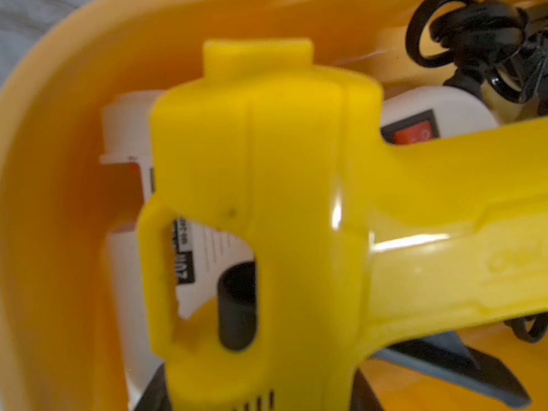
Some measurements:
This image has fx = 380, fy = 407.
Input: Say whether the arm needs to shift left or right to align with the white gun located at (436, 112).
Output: right
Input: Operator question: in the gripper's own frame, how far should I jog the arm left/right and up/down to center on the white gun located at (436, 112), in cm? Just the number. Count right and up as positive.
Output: (4.8, 5.5)
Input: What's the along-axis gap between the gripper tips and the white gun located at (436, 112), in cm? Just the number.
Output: 3.5
